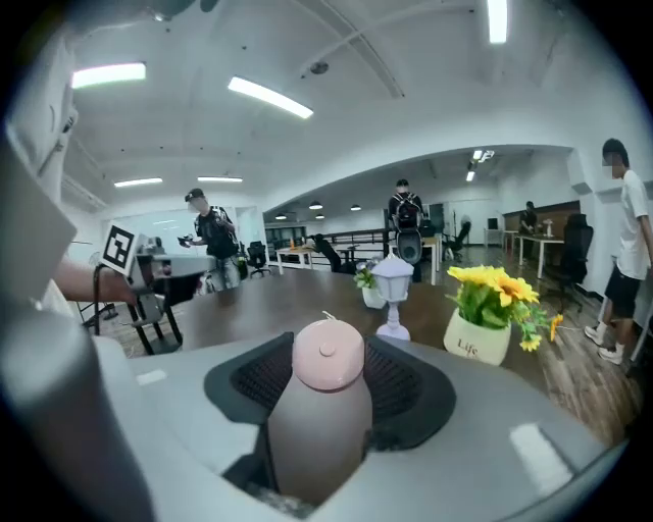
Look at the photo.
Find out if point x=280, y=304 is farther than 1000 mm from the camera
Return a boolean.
false
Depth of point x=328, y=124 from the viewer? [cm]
Roughly 277 cm from the viewpoint.
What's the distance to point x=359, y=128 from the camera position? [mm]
Close to 2404 mm.
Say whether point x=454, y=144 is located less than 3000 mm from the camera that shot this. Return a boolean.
true
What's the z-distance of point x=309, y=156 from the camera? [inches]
Depth: 133 in.
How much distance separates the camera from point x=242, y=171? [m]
It's about 4.46 m away.
